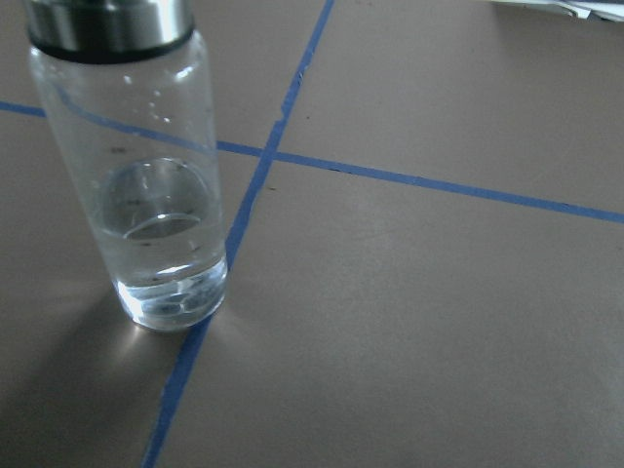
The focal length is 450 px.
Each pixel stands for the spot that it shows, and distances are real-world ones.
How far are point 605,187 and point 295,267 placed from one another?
0.878 feet

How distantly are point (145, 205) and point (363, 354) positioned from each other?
0.451 feet

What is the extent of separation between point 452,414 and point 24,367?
0.707 feet

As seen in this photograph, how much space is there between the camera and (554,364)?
0.830ft

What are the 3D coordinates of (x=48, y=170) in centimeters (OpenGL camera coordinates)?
(-18.6, 4.4, -31.7)

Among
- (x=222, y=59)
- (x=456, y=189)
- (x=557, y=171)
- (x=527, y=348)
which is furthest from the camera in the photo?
(x=222, y=59)

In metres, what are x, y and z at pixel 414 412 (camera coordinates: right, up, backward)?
(0.051, -0.091, -0.227)

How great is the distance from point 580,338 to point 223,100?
321mm

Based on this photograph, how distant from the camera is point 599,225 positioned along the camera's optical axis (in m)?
0.33

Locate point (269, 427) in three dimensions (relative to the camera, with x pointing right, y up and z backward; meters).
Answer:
(-0.021, -0.093, -0.215)

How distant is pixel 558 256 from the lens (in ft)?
1.01

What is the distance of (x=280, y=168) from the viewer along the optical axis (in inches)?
13.41

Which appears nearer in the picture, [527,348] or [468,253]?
[527,348]

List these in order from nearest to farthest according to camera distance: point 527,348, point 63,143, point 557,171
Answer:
point 63,143
point 527,348
point 557,171

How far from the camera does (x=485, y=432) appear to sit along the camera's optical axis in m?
0.22

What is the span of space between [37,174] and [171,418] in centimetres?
20.5

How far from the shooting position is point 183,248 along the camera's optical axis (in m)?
0.21

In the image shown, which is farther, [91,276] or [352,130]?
[352,130]

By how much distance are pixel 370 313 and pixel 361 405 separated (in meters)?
0.05

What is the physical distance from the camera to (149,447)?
20.4 cm

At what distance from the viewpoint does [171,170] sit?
18.5cm

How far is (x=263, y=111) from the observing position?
387 mm

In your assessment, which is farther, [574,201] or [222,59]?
[222,59]
